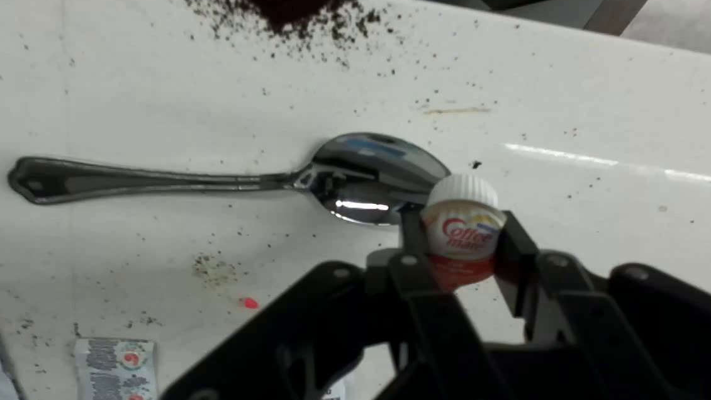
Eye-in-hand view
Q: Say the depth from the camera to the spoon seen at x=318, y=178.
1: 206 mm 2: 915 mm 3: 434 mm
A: 1
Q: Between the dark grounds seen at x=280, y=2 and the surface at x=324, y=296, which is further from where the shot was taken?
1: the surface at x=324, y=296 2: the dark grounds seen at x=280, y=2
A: 2
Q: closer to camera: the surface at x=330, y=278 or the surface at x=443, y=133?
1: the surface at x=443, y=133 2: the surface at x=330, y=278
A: 2
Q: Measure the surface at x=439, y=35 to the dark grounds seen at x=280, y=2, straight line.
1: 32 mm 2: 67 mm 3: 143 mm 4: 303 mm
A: 2
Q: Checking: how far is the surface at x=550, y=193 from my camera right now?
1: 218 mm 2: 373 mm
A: 1
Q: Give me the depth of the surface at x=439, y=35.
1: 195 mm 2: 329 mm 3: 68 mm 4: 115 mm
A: 1
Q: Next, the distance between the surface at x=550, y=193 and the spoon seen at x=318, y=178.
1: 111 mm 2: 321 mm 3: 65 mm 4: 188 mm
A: 1
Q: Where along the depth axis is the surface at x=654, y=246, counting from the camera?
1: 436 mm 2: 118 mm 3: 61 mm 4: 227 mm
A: 4
